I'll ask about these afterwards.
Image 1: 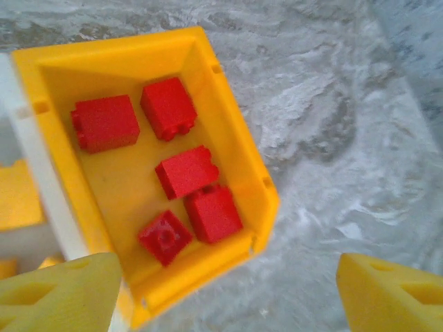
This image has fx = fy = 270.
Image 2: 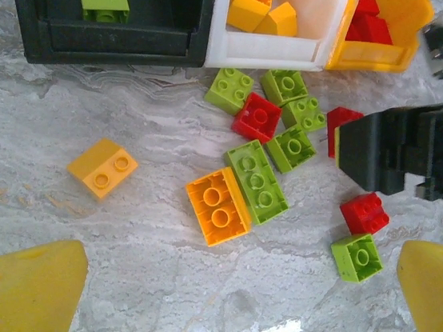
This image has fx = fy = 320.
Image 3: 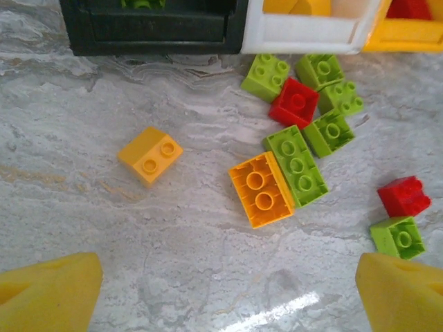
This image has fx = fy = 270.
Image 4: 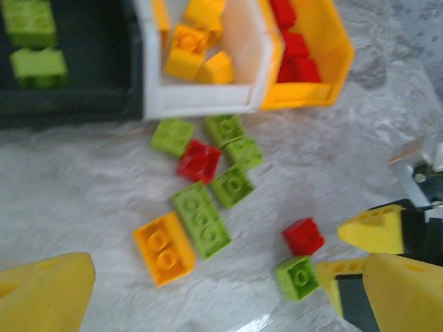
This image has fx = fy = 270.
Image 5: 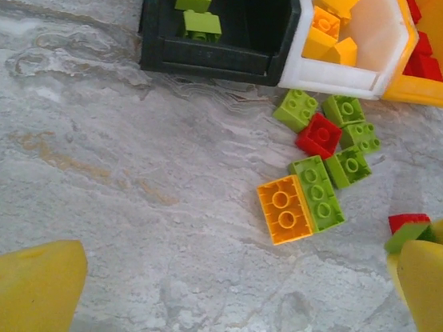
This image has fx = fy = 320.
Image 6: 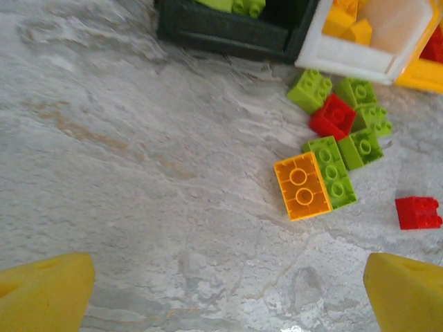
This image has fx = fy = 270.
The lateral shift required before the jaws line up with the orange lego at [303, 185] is six centimetres to the right.
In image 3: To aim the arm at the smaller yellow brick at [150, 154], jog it five centimetres to the left and zero centimetres up.
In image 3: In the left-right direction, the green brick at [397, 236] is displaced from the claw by fourteen centimetres to the right.
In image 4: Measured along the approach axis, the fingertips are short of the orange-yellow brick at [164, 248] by ten centimetres.
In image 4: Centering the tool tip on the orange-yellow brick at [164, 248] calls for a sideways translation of five centimetres to the left.
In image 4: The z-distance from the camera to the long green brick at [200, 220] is twenty-five centimetres.
